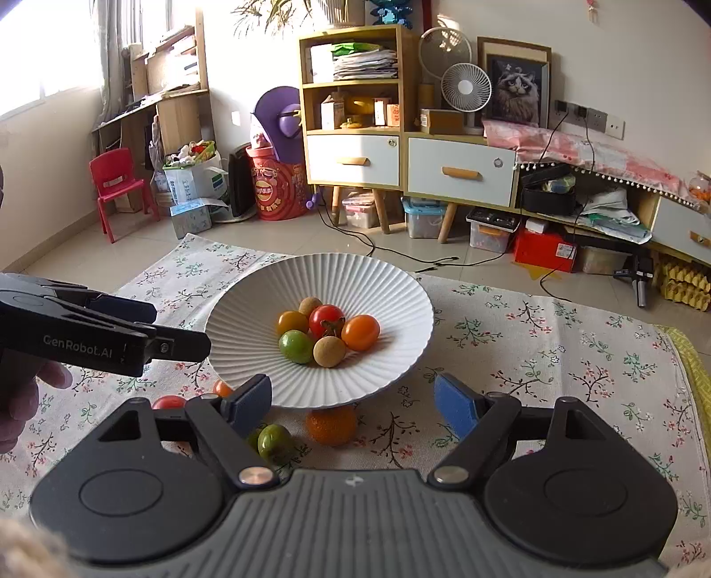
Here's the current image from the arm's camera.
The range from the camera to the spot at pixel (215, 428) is 73 mm.
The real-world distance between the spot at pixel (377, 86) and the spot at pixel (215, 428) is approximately 1239 mm.
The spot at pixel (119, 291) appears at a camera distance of 422 mm.
